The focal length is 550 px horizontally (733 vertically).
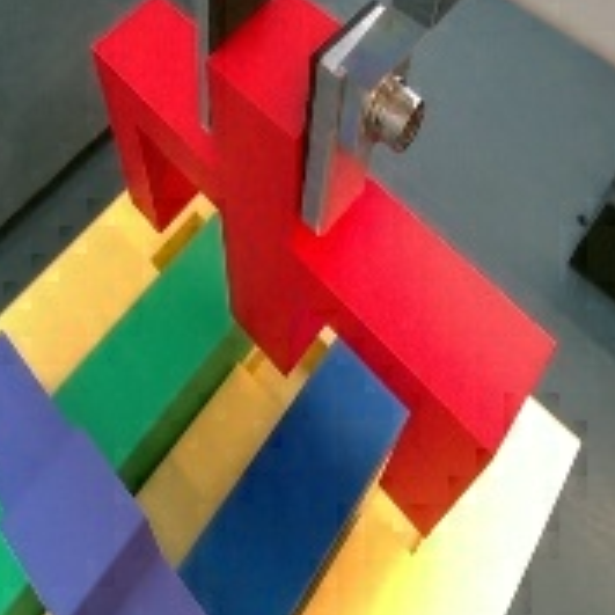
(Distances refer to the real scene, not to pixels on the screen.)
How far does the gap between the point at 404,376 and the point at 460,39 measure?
1.174 ft

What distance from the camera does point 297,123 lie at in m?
0.124

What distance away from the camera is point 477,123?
0.404 metres

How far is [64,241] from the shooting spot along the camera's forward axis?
33.3 cm

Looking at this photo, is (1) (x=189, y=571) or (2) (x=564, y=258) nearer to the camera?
(1) (x=189, y=571)

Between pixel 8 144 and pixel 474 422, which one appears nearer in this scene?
pixel 474 422

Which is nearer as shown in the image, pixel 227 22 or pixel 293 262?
pixel 227 22

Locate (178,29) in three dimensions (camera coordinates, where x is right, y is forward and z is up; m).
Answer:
(-0.045, 0.182, 0.073)

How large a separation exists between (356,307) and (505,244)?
24.8 centimetres

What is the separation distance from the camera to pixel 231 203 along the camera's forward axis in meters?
0.162

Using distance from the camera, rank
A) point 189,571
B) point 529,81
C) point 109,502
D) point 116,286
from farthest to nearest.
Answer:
point 529,81 → point 116,286 → point 189,571 → point 109,502

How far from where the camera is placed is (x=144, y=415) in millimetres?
211

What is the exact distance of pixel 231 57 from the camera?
0.430ft

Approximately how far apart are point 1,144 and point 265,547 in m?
0.257

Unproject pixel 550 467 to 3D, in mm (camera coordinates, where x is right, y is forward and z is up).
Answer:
(103, 249, -51)

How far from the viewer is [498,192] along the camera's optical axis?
0.380 m

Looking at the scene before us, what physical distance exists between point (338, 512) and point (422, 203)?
8.19 inches

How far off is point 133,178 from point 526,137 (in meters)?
0.298

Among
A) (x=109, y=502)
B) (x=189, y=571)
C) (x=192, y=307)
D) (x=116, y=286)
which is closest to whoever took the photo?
(x=109, y=502)

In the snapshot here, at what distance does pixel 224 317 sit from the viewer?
0.231 meters

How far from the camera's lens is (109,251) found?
269 millimetres

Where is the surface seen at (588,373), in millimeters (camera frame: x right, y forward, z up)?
(159, 332, -28)

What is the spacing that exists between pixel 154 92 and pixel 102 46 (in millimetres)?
26
